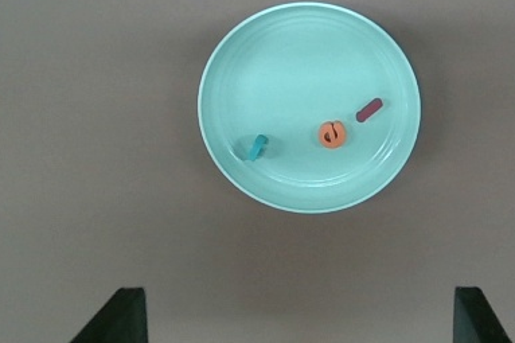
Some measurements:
Where does the green plate at x=299, y=67 sit relative to the end effector, in its frame, along all three axes? A rough figure will do. Reply in plain English.
Answer:
Relative to the jaws and in their own frame, the green plate at x=299, y=67 is 1 inch to the left, 3 inches up and 12 inches forward.
